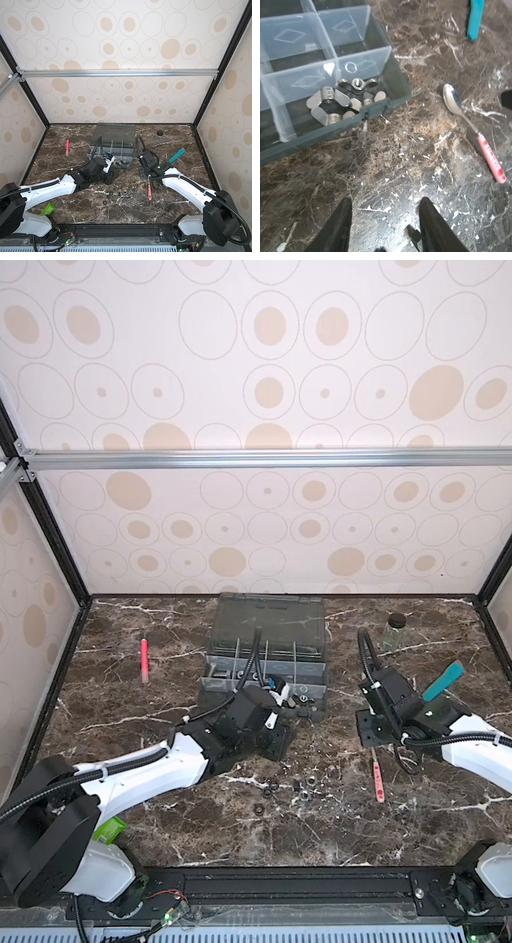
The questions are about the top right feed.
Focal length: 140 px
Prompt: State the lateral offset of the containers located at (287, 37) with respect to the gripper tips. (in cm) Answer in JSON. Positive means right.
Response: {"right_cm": -11.9}

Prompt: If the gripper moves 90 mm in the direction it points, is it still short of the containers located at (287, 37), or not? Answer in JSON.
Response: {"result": true}

